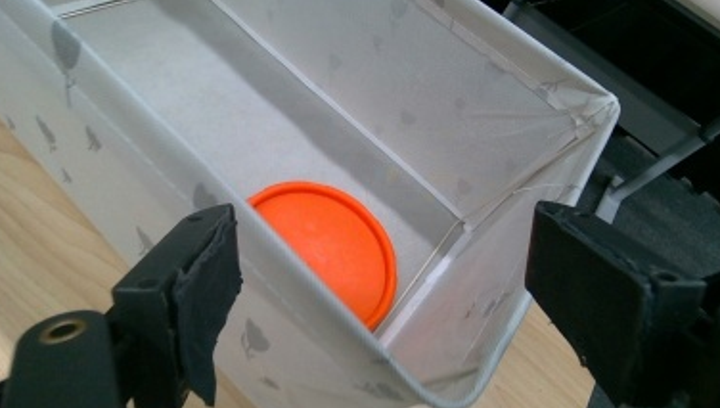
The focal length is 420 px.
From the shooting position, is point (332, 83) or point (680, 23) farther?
point (680, 23)

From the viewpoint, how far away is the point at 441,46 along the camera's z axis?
0.36 meters

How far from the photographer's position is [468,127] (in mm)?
391

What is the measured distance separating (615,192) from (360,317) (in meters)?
1.63

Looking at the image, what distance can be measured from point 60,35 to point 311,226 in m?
0.23

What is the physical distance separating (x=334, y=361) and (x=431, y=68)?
296mm

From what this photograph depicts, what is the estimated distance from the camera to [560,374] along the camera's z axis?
0.40 m

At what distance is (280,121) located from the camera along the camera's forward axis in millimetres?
438

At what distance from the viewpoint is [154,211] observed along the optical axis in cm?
20.1

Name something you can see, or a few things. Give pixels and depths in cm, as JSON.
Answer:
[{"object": "orange disc", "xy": [328, 242], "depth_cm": 36.9}]

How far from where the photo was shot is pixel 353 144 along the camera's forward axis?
1.486 ft

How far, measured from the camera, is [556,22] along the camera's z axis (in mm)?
1531

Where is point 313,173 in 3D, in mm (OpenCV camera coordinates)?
(-47, -31, 417)

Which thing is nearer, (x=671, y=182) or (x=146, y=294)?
(x=146, y=294)

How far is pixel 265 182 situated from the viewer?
39.4 cm

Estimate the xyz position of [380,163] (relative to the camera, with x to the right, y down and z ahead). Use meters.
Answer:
(0.021, -0.043, 0.450)

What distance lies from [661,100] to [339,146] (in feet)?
4.81
